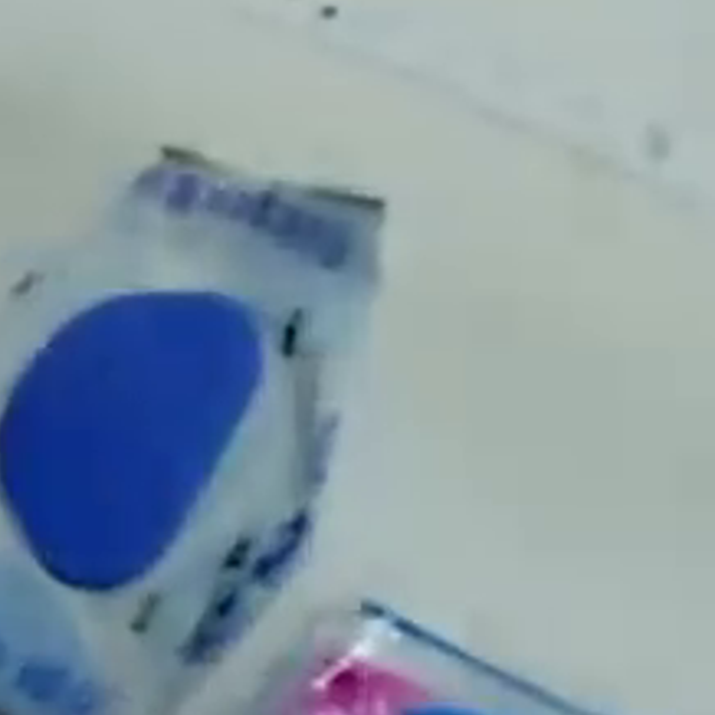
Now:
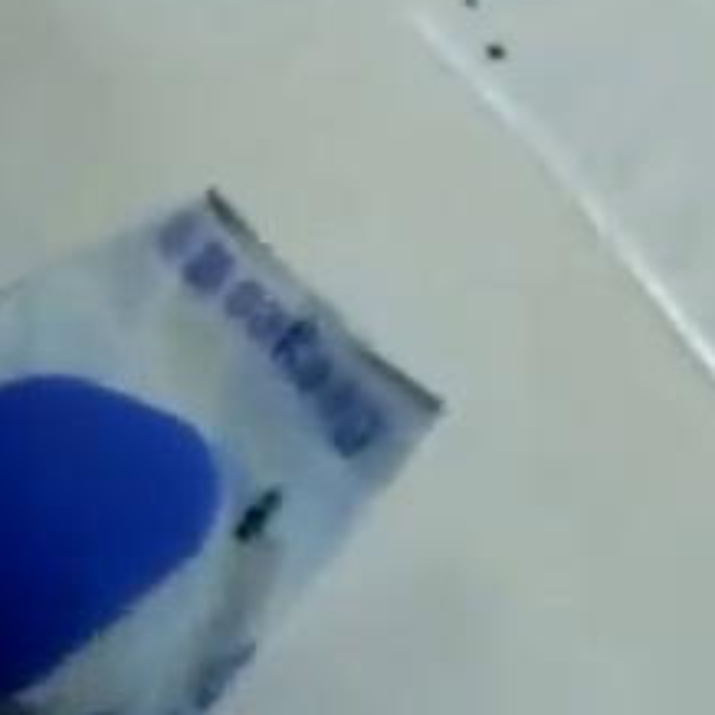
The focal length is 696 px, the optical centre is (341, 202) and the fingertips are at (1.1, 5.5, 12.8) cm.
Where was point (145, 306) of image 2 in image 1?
[149, 232]
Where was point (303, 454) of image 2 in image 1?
[306, 280]
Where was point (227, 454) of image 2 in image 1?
[252, 301]
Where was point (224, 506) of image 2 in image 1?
[266, 339]
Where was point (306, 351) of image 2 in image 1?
[277, 211]
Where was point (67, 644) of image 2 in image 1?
[192, 493]
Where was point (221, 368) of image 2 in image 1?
[220, 248]
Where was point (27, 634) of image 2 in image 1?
[158, 499]
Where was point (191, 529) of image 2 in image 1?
[250, 365]
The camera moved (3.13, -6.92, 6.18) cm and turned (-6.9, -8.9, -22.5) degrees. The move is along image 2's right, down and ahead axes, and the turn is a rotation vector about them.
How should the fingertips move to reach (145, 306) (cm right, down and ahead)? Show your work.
Same point in image 1: (149, 232)
Lens distortion: small
Corrected for the turn = (149, 232) rotated by (6.9, 8.9, 22.5) degrees = (277, 97)
Disparity in y = 97 − 306 = -209 px
Pixels from centre = 97 − 202 = -105 px
Depth = (focal length × move down − pixels from centre × move ahead) / disparity = (696 × (-6.92) − (-105) × 6.18) / (-209) = (-4816.32 − (-648.9)) / (-209) = -4167.42 / (-209) = 19.9 cm
Right of the camera ≈ -5.8 cm
Down from the camera ≈ 3.1 cm
From the fingertips = (right, down, depth) − fingertips = (-5.8, 3.1, 19.9) − (1.1, 5.5, 12.8) = (-6.9, -2.4, 7.1) cm
Between the fingers? no
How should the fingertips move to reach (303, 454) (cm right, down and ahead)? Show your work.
Same point in image 1: (306, 280)
Lens distortion: small
Corrected for the turn = (306, 280) rotated by (6.9, 8.9, 22.5) degrees = (401, 200)
Disparity in y = 200 − 454 = -254 px
Pixels from centre = 200 − 202 = -2 px
Depth = (focal length × move down − pixels from centre × move ahead) / disparity = (696 × (-6.92) − (-2) × 6.18) / (-254) = (-4816.32 − (-12.36)) / (-254) = -4803.96 / (-254) = 18.9 cm
Right of the camera ≈ -1.1 cm
Down from the camera ≈ 7.2 cm
From the fingertips = (right, down, depth) − fingertips = (-1.1, 7.2, 18.9) − (1.1, 5.5, 12.8) = (-2.2, 1.7, 6.1) cm
Between the fingers? no
